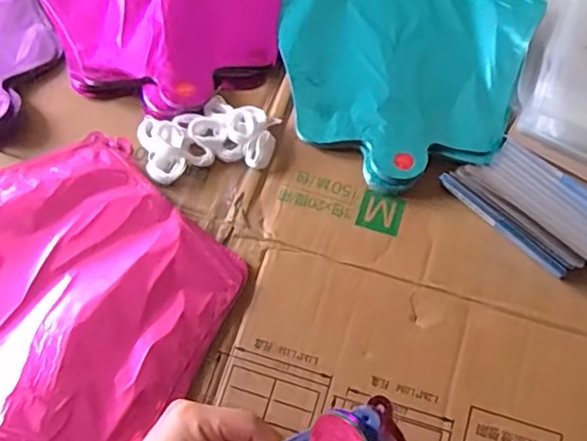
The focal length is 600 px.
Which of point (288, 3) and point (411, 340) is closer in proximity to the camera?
point (411, 340)

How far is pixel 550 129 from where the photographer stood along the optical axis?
47.9 cm

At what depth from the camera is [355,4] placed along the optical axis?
1.810 feet

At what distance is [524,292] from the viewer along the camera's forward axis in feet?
1.445

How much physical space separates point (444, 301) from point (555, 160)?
15.3 cm

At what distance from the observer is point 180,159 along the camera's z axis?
480mm

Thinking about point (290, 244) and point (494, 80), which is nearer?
point (290, 244)

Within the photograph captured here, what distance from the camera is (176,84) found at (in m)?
0.501

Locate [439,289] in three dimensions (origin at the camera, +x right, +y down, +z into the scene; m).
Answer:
(0.110, 0.052, 0.445)

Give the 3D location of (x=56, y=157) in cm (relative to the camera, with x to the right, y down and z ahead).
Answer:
(-19.3, -5.0, 49.0)

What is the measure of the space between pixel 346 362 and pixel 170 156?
0.696 feet

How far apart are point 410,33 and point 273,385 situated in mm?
327

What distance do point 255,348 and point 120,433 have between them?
0.357 ft

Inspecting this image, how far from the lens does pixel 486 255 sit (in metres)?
0.455

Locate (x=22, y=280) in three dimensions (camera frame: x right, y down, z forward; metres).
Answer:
(-0.200, 0.045, 0.438)

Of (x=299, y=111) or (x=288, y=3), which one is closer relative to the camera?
(x=299, y=111)

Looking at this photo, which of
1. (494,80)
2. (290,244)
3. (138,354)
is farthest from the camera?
(494,80)

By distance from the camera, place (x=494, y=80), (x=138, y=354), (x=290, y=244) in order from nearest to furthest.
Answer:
(x=138, y=354), (x=290, y=244), (x=494, y=80)

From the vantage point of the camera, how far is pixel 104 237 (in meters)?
0.453

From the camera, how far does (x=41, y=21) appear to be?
549 millimetres

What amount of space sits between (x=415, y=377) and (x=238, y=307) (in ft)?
0.454

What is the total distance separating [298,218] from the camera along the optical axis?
0.470 m

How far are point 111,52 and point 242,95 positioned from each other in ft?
0.388
